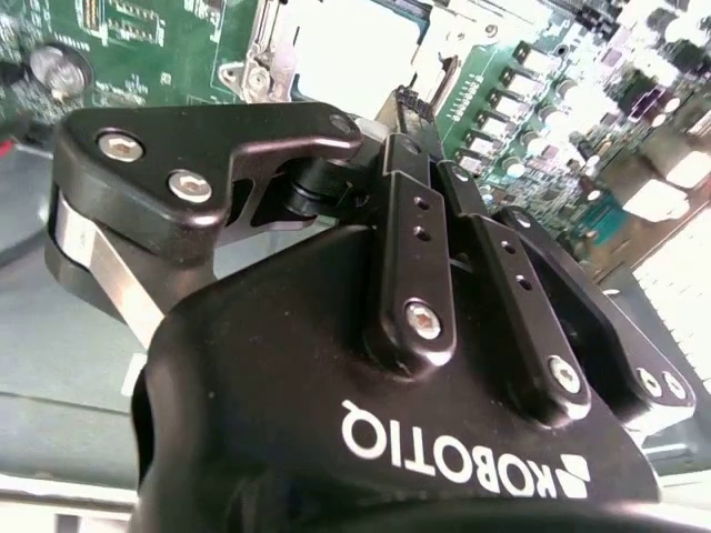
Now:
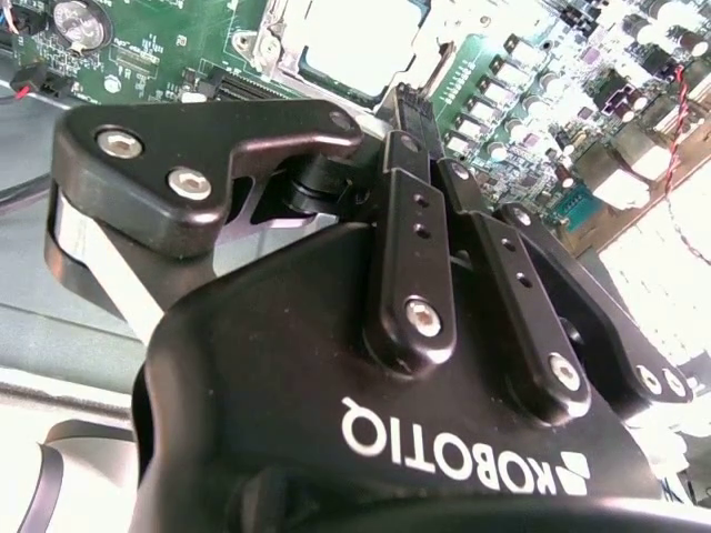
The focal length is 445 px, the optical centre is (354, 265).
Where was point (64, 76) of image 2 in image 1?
[50, 124]
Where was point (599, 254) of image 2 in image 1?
[633, 271]
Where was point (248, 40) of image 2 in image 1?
[235, 72]
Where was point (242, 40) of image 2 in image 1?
[229, 73]
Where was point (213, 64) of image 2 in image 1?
[201, 100]
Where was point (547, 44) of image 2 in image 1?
[562, 50]
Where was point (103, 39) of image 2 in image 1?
[84, 84]
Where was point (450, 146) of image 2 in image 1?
[462, 164]
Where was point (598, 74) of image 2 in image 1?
[621, 77]
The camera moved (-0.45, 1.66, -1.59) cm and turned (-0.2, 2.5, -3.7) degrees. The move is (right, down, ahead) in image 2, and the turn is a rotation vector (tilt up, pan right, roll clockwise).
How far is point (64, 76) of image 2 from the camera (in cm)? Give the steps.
Match in image 1: (50, 124)
Lens distortion: small
Corrected for the turn = (50, 124) rotated by (0.2, -2.5, 3.7) degrees = (31, 97)
Parallax in x = 31 - 64 = -33 px
Pixels from centre = 31 - 354 = -323 px
Depth = (focal length * move right - pixels from centre * move ahead) / parallax = (445 * (-0.45) - (-323) * (-1.59)) / (-33) = (-200.25 - 513.57) / (-33) = -713.82 / (-33) = 21.6 cm
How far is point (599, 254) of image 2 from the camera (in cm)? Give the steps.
Match in image 1: (633, 271)
Lens distortion: small
Corrected for the turn = (633, 271) rotated by (0.2, -2.5, 3.7) degrees = (606, 286)
Parallax in y = 286 - 254 = 32 px
Pixels from centre = 286 - 265 = 21 px
Depth = (focal length * move down - pixels from centre * move ahead) / parallax = (445 * 1.66 - 21 * (-1.59)) / 32 = (738.7 - (-33.39)) / 32 = 772.09 / 32 = 24.1 cm
